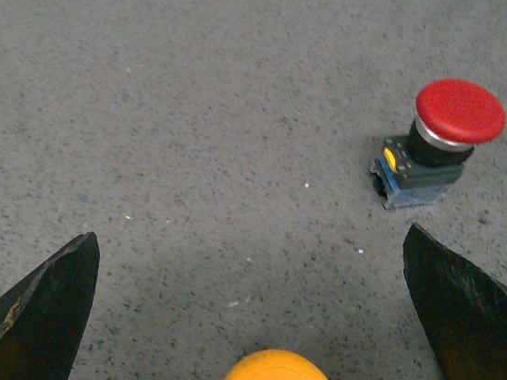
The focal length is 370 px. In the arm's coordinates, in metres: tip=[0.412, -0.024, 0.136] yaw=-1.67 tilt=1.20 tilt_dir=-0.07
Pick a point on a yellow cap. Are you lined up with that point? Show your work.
Yellow cap: at (276, 367)
Going straight down, the gripper lands at: (236, 334)
Offset right in the picture ≈ 0.010 m
Offset up in the picture ≈ -0.027 m
Picture right, in the arm's axes = (cos(yaw), sin(yaw)) = (cos(-1.67), sin(-1.67)) = (-0.099, -0.995)
Picture up, in the arm's axes = (-sin(yaw), cos(yaw)) = (0.995, -0.099)
Move = offset right × picture right + offset up × picture up = 0.010 × (-0.099, -0.995) + (-0.027) × (0.995, -0.099) = (-0.028, -0.007) m
New position = tip + move = (0.412, -0.024) + (-0.028, -0.007) = (0.384, -0.031) m
Length of the move = √((-0.028)² + (-0.007)²) = 0.029 m
Lined up (within 0.02 m)? 0.029 ≥ 0.02, so no
